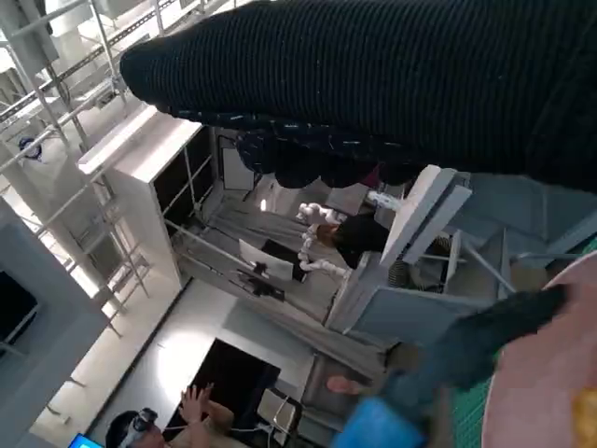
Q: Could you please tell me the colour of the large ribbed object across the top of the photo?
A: The large ribbed object is black.
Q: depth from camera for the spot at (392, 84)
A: 63 mm
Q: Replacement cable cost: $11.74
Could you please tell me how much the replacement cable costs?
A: The replacement cable costs $11.74.
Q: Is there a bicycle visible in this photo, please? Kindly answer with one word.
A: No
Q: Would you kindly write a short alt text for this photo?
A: A tilted view of an indoor workspace with partitions, ceiling fixtures and people, partly blocked by a large ribbed object in the foreground.
